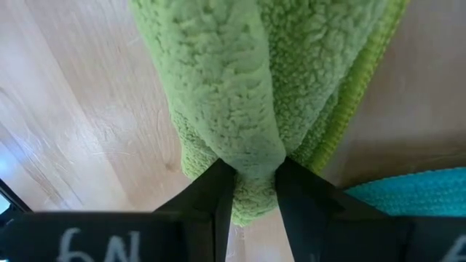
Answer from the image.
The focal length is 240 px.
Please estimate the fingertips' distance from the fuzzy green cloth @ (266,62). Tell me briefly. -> 0.057 m.
